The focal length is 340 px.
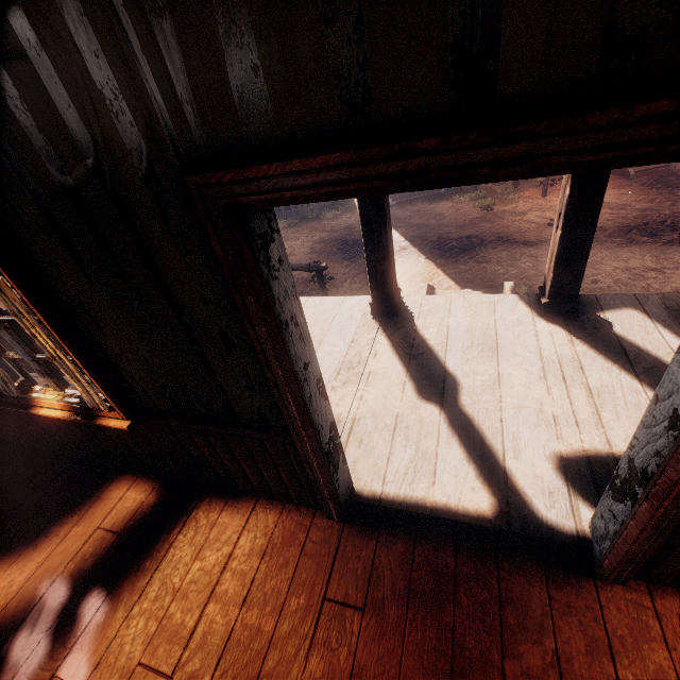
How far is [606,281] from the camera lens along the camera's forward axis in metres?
5.86

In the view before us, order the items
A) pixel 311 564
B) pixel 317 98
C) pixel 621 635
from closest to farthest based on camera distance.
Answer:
pixel 317 98 < pixel 621 635 < pixel 311 564

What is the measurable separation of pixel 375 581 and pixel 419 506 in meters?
0.55

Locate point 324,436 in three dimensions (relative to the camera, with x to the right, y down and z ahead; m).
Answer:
(-0.09, 0.58, 2.06)

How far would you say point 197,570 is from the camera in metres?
2.35

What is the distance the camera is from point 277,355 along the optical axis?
1.54 m

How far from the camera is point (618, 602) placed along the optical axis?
1.83 metres

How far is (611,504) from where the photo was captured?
181 cm

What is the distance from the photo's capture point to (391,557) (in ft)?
7.21

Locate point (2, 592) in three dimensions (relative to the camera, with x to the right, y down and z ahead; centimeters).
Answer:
(-246, 184, 247)

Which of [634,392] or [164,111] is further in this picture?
[634,392]

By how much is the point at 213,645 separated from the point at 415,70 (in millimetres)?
2883

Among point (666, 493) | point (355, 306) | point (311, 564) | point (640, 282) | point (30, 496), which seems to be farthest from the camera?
point (640, 282)

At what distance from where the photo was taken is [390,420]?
306 cm

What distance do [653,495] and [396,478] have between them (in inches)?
60.1

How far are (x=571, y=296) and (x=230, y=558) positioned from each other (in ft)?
13.2

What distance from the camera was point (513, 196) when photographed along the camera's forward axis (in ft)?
32.8

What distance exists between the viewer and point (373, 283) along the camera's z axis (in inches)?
167

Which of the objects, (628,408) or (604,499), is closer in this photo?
(604,499)

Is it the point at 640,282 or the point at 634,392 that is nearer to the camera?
the point at 634,392

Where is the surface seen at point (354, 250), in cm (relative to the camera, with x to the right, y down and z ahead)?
(38, -239, 905)

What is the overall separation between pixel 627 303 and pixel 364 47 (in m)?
4.26

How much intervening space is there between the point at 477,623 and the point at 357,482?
1087mm
